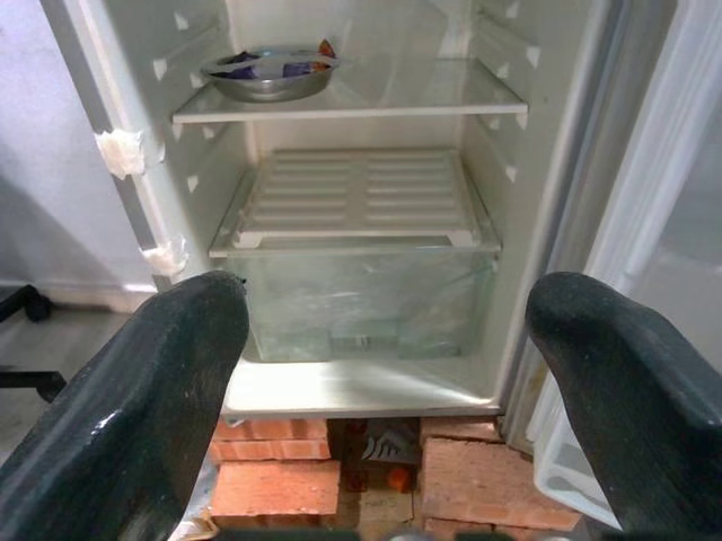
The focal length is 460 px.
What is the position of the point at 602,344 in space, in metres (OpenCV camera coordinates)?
(0.040, 0.012, 0.077)

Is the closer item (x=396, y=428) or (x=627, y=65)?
(x=627, y=65)

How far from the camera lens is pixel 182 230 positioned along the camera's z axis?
51.7cm

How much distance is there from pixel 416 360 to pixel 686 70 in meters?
0.548

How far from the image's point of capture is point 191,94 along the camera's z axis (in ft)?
1.742

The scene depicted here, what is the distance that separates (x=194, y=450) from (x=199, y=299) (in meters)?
0.025

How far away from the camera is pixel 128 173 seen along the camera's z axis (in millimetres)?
430

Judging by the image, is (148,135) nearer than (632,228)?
No

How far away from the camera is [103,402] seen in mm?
58

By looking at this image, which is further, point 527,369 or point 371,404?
point 371,404

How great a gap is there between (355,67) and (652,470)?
618 millimetres

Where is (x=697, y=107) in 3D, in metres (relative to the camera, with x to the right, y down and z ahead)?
(0.190, -0.094, 0.260)

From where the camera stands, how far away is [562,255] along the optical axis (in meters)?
0.444

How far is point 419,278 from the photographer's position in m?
0.633

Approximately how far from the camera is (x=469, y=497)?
62.7 cm

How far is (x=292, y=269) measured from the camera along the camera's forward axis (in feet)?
2.039

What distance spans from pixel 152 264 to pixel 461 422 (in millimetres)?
494

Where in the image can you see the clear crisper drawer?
(367, 298)
